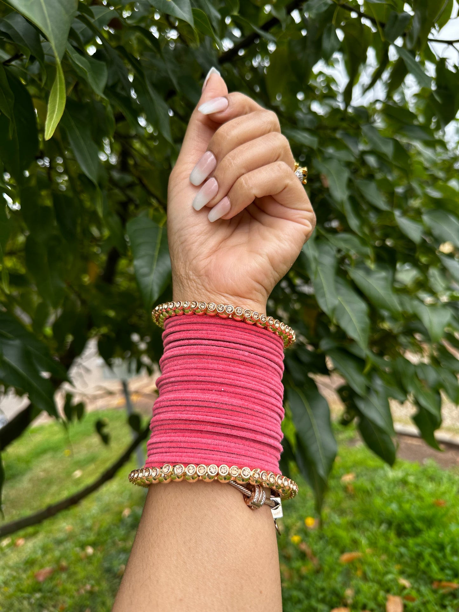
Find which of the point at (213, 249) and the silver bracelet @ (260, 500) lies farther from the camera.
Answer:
the point at (213, 249)
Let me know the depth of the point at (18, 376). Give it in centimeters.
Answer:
35.5 cm
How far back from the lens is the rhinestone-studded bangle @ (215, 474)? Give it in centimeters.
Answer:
27.4 cm
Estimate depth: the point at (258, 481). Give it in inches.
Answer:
11.1 in
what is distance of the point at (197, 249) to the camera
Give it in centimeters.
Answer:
33.3 cm
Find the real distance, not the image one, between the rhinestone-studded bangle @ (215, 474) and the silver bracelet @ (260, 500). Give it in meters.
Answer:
0.026 m
